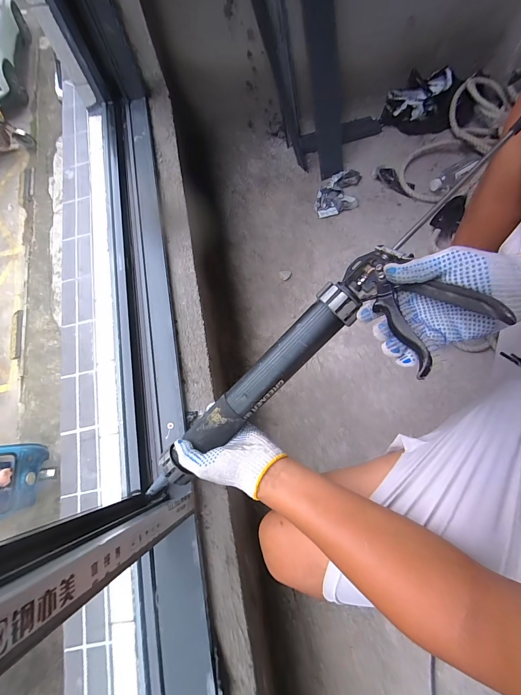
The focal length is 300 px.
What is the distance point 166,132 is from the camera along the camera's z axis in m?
0.810

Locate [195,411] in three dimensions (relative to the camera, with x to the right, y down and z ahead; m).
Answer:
(-0.125, 0.124, 0.586)

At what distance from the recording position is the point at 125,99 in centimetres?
82.5

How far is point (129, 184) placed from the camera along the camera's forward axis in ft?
2.472

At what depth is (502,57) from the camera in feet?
2.822

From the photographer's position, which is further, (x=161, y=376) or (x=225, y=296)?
(x=225, y=296)

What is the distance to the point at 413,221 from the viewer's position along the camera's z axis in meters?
0.906

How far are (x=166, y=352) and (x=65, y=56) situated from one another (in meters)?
0.791

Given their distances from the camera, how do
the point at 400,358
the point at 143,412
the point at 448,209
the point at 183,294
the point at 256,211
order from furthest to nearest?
the point at 256,211
the point at 448,209
the point at 183,294
the point at 143,412
the point at 400,358

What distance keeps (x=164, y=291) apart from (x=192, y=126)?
0.695 metres

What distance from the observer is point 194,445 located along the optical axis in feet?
1.523

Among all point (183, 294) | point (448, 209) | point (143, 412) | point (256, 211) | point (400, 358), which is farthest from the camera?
point (256, 211)

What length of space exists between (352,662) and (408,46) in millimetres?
1597

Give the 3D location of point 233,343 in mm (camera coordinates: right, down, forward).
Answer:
(-74, -11, 838)

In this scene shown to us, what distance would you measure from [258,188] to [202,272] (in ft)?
1.199

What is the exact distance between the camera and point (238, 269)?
91.8 centimetres

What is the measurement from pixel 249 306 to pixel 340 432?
0.426 meters

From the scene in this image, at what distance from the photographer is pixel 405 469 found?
44.1cm

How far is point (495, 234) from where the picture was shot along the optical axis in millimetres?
517

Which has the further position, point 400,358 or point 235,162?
point 235,162

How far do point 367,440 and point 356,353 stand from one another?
0.228 m

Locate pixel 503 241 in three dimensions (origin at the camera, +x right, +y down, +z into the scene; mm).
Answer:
(414, -181, 517)

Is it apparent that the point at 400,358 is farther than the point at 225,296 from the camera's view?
No
